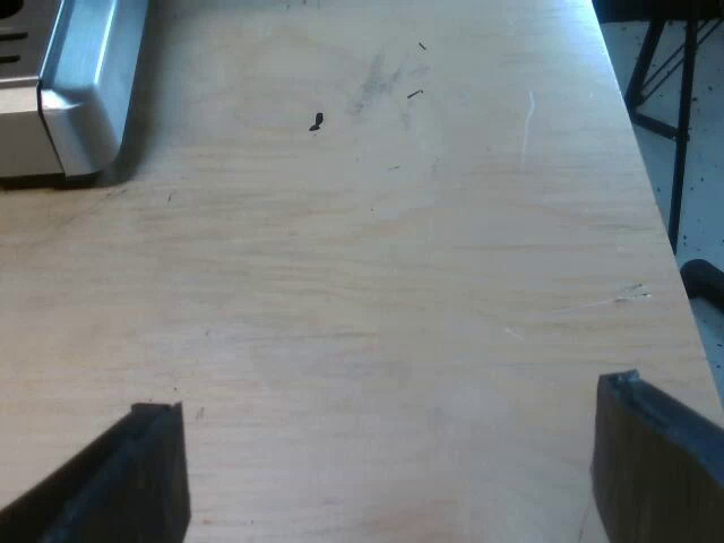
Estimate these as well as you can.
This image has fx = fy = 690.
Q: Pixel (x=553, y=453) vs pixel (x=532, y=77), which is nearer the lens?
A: pixel (x=553, y=453)
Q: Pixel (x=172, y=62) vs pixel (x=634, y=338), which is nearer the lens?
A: pixel (x=634, y=338)
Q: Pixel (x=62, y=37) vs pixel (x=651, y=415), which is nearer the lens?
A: pixel (x=651, y=415)
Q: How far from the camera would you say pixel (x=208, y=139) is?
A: 36.9cm
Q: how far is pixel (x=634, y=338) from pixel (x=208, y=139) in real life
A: 23.4cm
